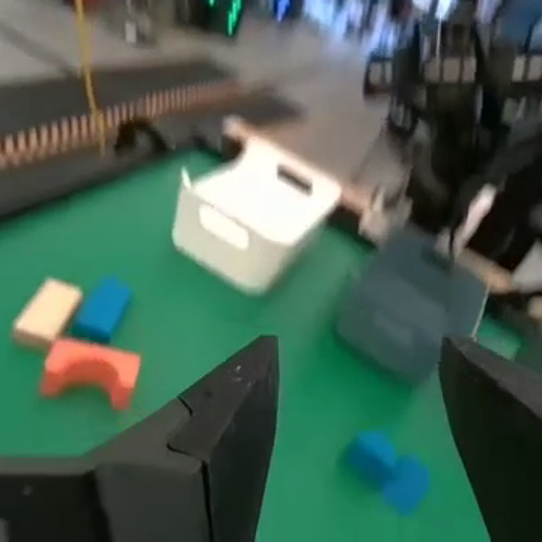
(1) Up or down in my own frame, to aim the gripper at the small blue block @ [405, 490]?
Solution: down
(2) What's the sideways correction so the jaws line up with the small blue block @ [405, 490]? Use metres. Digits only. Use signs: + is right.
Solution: 0.064
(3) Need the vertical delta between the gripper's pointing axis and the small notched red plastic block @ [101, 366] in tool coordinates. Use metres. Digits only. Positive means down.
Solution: 0.128
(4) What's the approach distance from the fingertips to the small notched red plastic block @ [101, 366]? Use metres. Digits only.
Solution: 0.214
